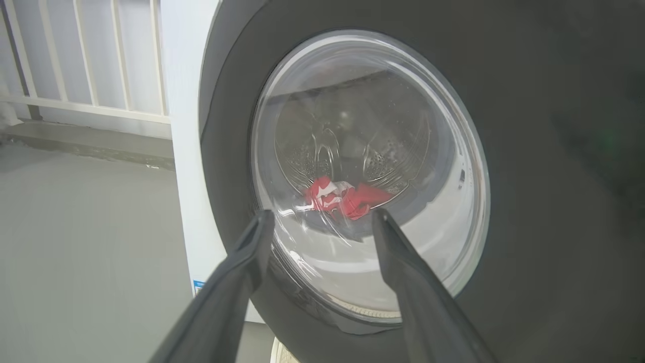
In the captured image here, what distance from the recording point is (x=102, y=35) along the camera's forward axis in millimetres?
1081

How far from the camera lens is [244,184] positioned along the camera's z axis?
0.413m

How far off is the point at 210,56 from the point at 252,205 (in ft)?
0.761

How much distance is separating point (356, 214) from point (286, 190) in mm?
150

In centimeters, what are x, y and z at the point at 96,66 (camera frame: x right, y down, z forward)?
(-112.8, -64.3, 114.7)

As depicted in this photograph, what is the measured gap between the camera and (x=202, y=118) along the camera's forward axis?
1.185 feet

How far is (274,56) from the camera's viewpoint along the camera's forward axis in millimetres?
333

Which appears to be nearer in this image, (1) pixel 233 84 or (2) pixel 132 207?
(1) pixel 233 84

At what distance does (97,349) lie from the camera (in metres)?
0.510

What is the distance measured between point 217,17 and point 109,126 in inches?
59.06

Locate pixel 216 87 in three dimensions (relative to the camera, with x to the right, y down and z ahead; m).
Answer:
(-0.153, -0.154, 0.345)

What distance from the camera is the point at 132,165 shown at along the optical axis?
132.8 cm

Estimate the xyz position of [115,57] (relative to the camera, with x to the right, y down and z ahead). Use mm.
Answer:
(-1013, -672, 1132)

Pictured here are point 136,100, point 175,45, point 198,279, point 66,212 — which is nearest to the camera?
point 175,45

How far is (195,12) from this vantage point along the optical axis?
1.047 ft

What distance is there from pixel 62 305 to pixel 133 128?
3.613 feet

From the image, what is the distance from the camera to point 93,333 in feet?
1.760

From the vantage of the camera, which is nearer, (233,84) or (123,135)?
(233,84)

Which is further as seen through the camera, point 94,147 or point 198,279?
point 94,147

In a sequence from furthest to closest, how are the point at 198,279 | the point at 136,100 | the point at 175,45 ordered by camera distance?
1. the point at 136,100
2. the point at 198,279
3. the point at 175,45

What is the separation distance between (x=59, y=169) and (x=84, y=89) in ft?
1.408

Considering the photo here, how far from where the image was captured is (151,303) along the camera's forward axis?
0.631 meters

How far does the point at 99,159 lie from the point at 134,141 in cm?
21.4
